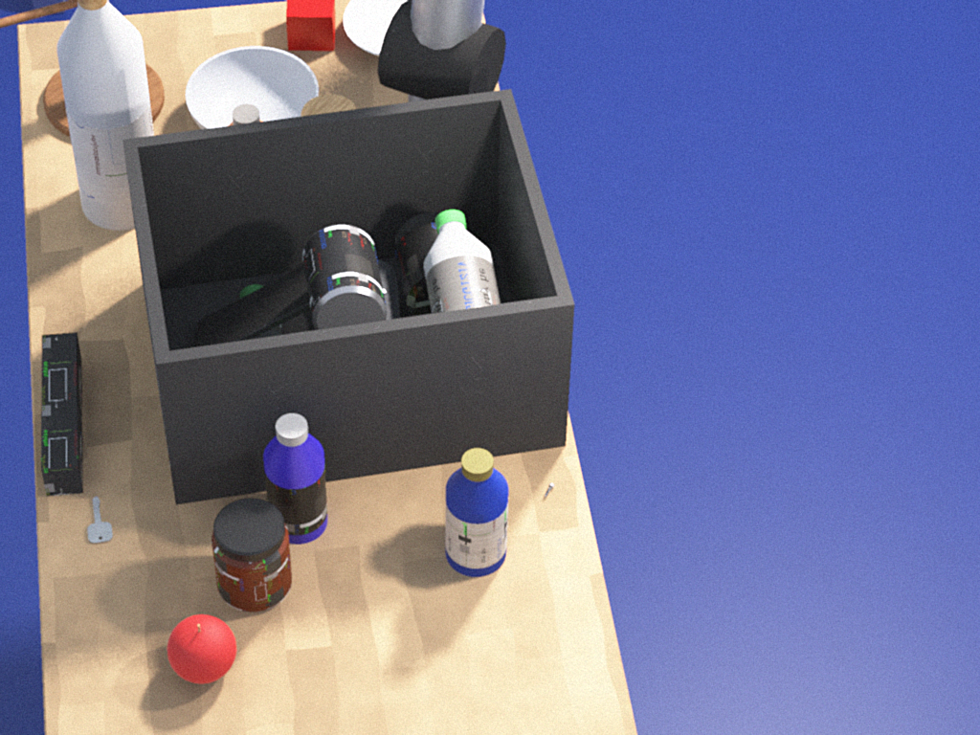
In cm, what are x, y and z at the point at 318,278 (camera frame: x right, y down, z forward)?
(-17.0, -8.8, 247.2)

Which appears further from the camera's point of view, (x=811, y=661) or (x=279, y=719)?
(x=811, y=661)

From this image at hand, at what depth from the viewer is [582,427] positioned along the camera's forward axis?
3.762 metres

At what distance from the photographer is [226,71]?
112.80 inches

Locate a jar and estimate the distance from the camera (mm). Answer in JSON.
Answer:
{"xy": [252, 555], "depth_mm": 2349}

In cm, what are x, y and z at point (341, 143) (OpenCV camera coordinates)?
(-15.3, -23.0, 256.8)

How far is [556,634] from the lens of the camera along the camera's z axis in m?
2.411

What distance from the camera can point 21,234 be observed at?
3.997 metres

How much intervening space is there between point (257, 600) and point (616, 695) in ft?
1.165

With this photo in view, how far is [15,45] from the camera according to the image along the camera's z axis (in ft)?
14.033

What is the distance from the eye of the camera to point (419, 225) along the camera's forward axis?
2.603 meters

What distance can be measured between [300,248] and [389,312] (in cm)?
15.1

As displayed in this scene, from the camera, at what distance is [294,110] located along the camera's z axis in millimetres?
2852

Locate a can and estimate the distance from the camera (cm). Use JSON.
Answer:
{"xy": [343, 278], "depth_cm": 245.3}

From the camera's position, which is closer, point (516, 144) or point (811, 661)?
point (516, 144)

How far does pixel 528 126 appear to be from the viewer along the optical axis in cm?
416.9

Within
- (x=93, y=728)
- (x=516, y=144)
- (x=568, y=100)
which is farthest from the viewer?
(x=568, y=100)

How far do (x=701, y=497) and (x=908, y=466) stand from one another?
12.48 inches

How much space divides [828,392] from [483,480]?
154.1 centimetres
